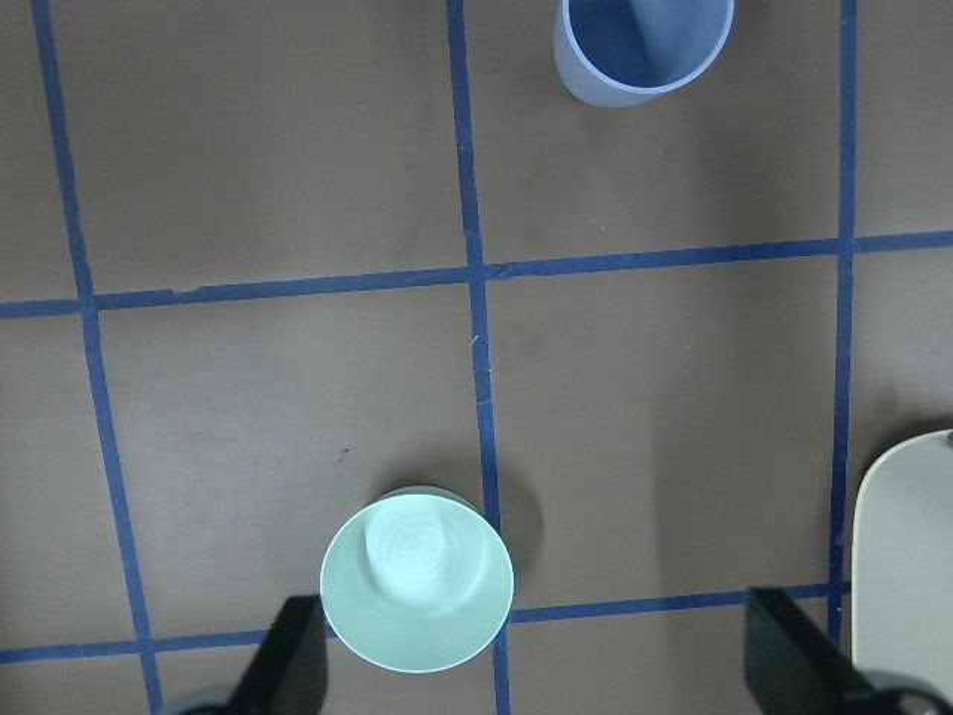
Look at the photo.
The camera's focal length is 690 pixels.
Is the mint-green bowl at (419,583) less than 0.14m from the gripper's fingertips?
No.
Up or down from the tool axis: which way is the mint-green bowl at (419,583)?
Down.
